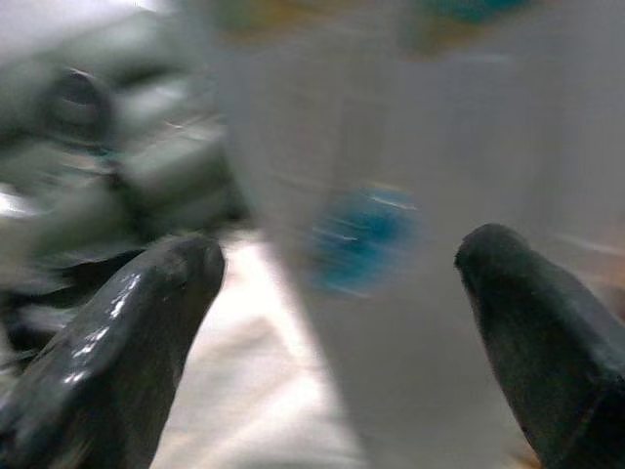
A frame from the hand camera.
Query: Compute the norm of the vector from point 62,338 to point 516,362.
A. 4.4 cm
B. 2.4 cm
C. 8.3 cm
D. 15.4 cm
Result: C. 8.3 cm
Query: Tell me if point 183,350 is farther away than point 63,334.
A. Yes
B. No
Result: A. Yes
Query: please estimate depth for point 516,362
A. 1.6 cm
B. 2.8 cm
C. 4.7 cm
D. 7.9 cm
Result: D. 7.9 cm
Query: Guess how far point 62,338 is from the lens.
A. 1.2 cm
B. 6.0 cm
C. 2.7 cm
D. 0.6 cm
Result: B. 6.0 cm
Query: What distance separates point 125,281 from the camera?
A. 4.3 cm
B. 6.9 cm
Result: B. 6.9 cm
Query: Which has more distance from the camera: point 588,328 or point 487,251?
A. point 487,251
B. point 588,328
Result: A. point 487,251
